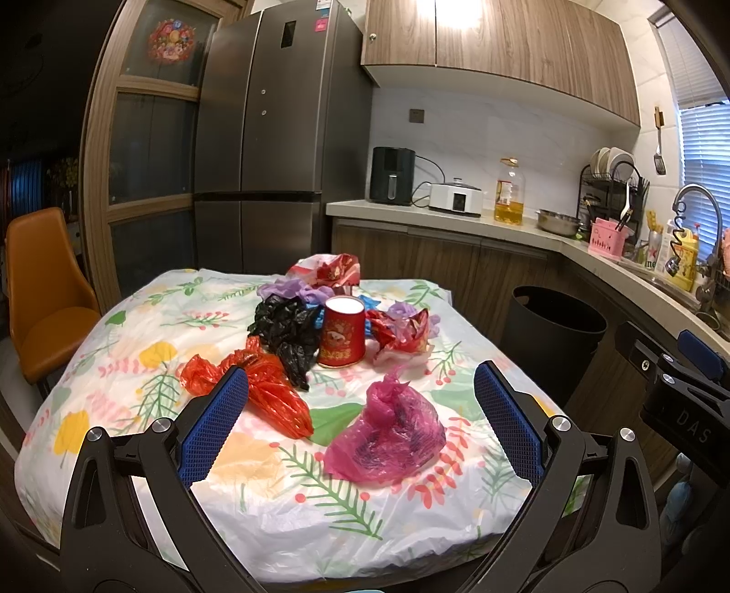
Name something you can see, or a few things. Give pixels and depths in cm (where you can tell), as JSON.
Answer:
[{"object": "orange-red bag", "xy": [269, 392], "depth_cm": 26.5}, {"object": "fridge", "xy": [269, 136], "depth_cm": 95.5}, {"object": "red paper cup", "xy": [342, 330], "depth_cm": 34.9}, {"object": "orange chair", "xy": [41, 292]}, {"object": "floral cover", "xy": [273, 492], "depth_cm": 19.0}, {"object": "black bag", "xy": [287, 332], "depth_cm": 34.0}]

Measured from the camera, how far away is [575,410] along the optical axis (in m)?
0.583

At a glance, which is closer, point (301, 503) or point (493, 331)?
point (301, 503)

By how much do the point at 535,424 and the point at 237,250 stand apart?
4.258 ft

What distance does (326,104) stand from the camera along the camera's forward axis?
2.974 feet

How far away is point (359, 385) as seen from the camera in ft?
1.118

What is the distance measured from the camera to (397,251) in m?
1.117

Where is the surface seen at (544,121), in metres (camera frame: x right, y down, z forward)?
(1.074, -0.998, 1.147)

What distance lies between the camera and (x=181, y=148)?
109.2 cm

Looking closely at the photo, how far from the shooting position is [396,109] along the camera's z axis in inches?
54.68

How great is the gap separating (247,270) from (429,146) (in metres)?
1.194

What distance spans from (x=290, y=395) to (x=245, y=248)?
1051 millimetres

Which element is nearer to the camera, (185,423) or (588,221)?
(185,423)

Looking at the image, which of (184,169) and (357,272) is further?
(184,169)

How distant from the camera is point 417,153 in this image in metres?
1.444

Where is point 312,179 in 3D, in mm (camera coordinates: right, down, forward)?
(-186, -419, 975)

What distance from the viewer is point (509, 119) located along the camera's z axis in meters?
1.217

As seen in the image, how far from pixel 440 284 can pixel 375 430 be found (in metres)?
0.936
